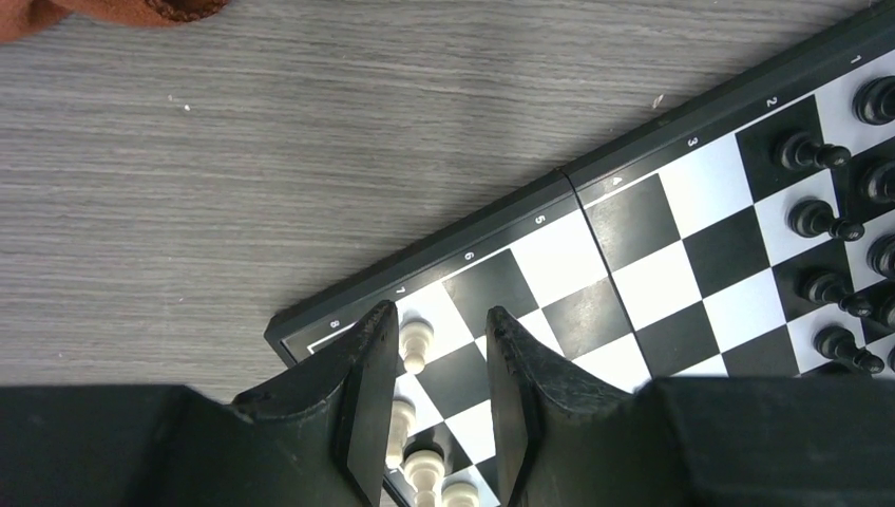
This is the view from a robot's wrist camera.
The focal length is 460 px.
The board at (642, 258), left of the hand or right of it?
right
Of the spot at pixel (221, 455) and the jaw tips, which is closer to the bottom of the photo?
the spot at pixel (221, 455)
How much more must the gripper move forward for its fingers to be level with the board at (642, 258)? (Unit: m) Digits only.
0.039
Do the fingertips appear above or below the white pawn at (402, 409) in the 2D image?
above
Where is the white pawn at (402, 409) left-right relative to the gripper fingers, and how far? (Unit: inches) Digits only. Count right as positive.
-0.7
